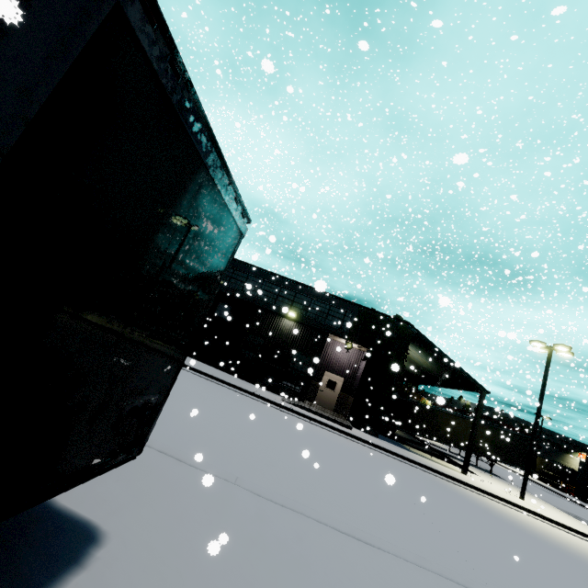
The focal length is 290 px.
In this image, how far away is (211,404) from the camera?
11266 millimetres

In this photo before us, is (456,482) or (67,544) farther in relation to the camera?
(456,482)

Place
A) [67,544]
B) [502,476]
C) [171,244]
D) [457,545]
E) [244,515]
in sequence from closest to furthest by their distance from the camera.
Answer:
1. [171,244]
2. [67,544]
3. [244,515]
4. [457,545]
5. [502,476]

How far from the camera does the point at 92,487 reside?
3.63 metres

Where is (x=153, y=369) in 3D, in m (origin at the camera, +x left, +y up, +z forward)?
(1.30, -0.70, 2.73)

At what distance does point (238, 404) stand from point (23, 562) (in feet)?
36.5

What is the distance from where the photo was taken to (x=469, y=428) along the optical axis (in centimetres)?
2636

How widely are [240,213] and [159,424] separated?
250 inches

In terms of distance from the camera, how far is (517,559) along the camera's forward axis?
6500mm

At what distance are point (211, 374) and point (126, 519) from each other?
1388cm

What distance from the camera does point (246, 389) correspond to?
16.6 metres

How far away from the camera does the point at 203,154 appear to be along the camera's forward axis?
2301mm

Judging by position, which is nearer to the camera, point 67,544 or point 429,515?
point 67,544

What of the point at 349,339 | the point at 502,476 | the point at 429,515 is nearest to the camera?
the point at 429,515

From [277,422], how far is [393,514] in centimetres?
622

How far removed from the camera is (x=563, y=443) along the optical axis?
71312 mm

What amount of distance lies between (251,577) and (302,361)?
17.5m

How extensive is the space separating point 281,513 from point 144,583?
105 inches

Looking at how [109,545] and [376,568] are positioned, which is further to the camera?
[376,568]

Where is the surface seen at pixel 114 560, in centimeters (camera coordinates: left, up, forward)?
(168, -250, 276)

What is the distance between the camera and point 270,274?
72.5 feet

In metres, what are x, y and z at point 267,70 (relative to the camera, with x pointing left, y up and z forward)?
(0.30, 2.56, 3.37)

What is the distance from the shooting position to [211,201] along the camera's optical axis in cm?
267
